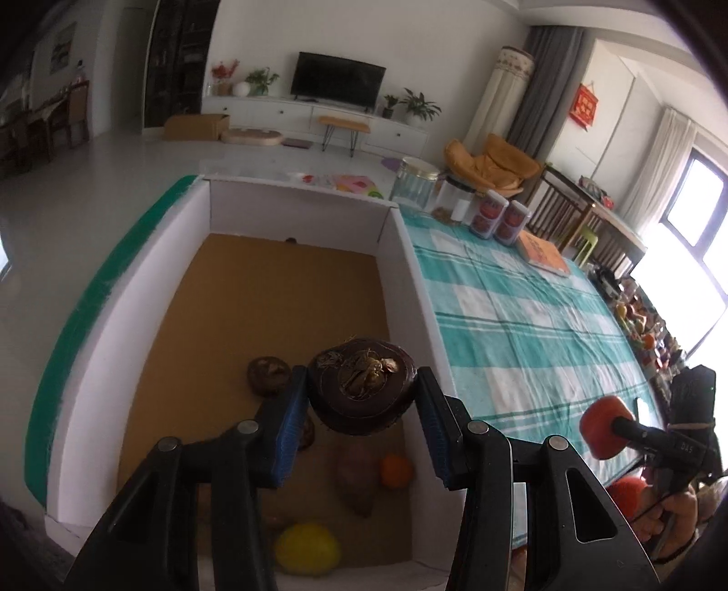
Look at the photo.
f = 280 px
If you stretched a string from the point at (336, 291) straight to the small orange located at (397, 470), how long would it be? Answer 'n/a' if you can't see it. 24.7 centimeters
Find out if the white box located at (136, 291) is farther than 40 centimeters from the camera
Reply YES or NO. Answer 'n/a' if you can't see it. NO
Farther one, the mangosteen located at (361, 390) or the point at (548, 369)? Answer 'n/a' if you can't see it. The point at (548, 369)
